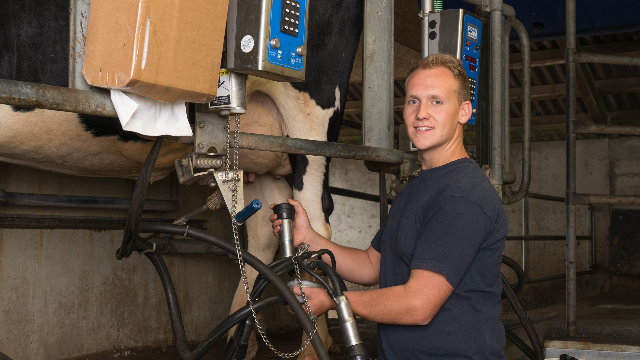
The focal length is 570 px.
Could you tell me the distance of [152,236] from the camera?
1776mm

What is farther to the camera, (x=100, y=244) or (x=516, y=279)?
(x=516, y=279)

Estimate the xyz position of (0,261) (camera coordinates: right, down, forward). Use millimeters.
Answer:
(-1239, 314, 2227)

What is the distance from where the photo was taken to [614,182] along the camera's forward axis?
719cm

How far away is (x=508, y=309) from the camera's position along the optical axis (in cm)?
523

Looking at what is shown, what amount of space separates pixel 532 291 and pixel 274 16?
548 centimetres

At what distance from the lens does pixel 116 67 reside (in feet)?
3.87

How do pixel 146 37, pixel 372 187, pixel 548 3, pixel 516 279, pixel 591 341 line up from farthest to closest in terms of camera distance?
1. pixel 372 187
2. pixel 516 279
3. pixel 548 3
4. pixel 591 341
5. pixel 146 37

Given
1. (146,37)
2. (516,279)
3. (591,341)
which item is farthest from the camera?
(516,279)

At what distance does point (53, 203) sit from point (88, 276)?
0.38 metres

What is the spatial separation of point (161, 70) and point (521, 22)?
10.6ft

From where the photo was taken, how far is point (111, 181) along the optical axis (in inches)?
106

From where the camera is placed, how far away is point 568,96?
8.65 ft

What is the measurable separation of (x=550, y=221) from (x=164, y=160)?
6155 millimetres

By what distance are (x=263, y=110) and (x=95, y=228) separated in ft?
3.05

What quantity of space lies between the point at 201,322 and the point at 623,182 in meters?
6.05

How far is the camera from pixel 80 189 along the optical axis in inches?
100

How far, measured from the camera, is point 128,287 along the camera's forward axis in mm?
2693

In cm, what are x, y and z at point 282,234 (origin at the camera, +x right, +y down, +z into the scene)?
(-10, 14, 150)

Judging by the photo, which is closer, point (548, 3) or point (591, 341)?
point (591, 341)

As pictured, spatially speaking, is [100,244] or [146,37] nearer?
[146,37]

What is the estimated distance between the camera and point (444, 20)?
240 centimetres

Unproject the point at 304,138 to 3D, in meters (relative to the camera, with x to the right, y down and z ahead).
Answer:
(-0.06, -0.17, 2.34)
